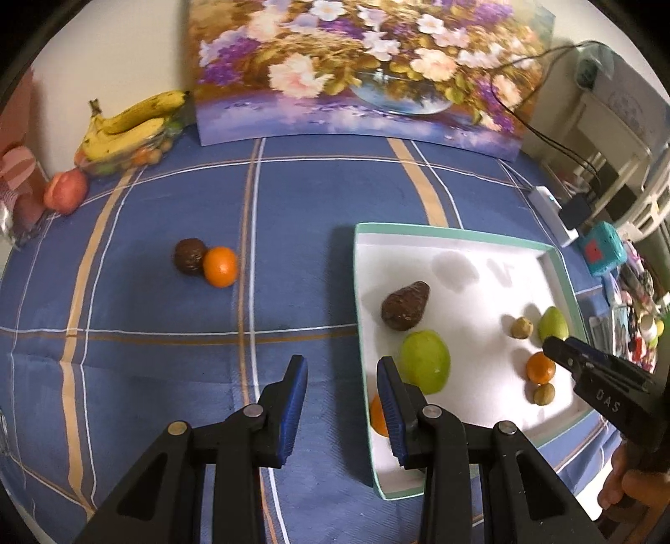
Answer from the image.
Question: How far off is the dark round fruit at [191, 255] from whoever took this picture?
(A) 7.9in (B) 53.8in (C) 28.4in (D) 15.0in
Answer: A

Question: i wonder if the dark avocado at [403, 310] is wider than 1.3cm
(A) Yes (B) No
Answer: A

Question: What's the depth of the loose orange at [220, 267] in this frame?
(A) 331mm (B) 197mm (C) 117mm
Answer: B

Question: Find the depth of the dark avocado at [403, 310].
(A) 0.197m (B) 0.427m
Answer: A

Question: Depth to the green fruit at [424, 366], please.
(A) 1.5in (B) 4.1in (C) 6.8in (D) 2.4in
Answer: C

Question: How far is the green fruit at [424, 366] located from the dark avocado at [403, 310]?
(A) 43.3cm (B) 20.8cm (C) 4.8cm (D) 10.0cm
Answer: C

